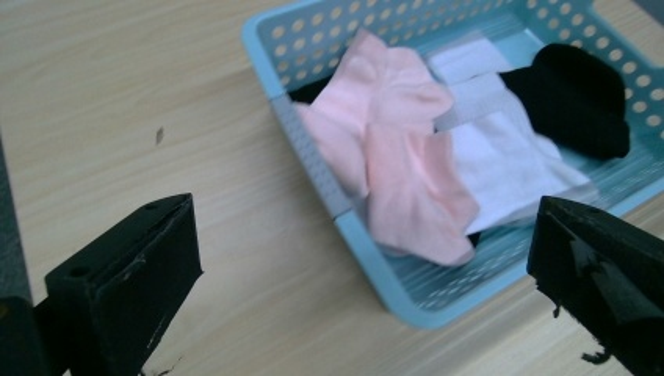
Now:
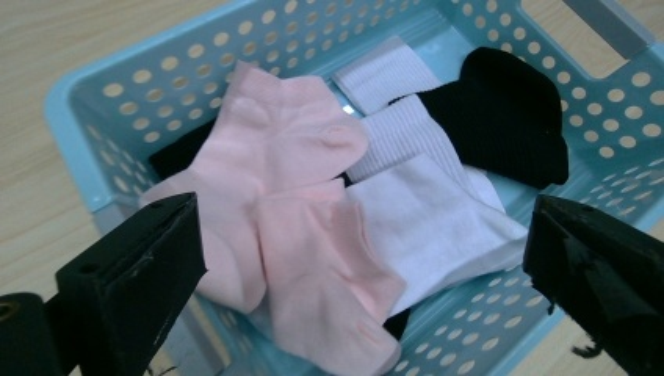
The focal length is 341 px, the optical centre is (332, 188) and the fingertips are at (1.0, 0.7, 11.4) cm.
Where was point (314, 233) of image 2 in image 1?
[409, 155]
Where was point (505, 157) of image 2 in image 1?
[570, 127]
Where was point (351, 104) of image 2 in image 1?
[436, 78]
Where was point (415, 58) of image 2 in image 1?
[493, 49]
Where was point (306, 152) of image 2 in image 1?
[403, 103]
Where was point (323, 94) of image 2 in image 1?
[418, 64]
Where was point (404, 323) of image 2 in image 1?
[476, 239]
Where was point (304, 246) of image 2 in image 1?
[403, 160]
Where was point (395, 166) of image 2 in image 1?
[475, 120]
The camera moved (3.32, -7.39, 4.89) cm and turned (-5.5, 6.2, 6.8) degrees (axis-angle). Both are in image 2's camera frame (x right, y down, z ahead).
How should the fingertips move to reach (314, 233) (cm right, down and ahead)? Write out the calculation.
In image 1: (409, 155)
Lens distortion: small
With the camera's turn undone = (409, 155) rotated by (5.5, -6.2, -6.8) degrees = (366, 116)
Shift in y = 116 - 233 = -117 px
Pixels from centre = 116 - 188 = -72 px
Depth = (focal length * move down - pixels from centre * move ahead) / shift = (341 * (-7.39) - (-72) * 4.89) / (-117) = (-2519.99 - (-352.08)) / (-117) = -2167.91 / (-117) = 18.5 cm
Right of the camera = (x - centre x) * depth / focal length = (314 - 332) * 18.5 / 341 = -1.0 cm
Down from the camera = (y - centre y) * depth / focal length = (233 - 188) * 18.5 / 341 = 2.4 cm
Offset = (right, down, depth) - fingertips = (-1.0, 2.4, 18.5) - (1.0, 0.7, 11.4) = (-2.0, 1.7, 7.1) cm
If I closed now, would that point be between the fingertips? no
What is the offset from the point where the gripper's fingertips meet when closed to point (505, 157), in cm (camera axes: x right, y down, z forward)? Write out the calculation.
In image 1: (570, 127)
Lens distortion: small
With the camera's turn undone = (570, 127) rotated by (5.5, -6.2, -6.8) degrees = (514, 73)
Shift in y = 73 - 157 = -84 px
Pixels from centre = 73 - 188 = -115 px
Depth = (focal length * move down - pixels from centre * move ahead) / shift = (341 * (-7.39) - (-115) * 4.89) / (-84) = (-2519.99 - (-562.35)) / (-84) = -1957.64 / (-84) = 23.3 cm
Right of the camera = (x - centre x) * depth / focal length = (505 - 332) * 23.3 / 341 = 11.8 cm
Down from the camera = (y - centre y) * depth / focal length = (157 - 188) * 23.3 / 341 = -2.1 cm
Offset = (right, down, depth) - fingertips = (11.8, -2.1, 23.3) - (1.0, 0.7, 11.4) = (10.8, -2.8, 11.9) cm
If I closed now, would that point be between the fingertips? no
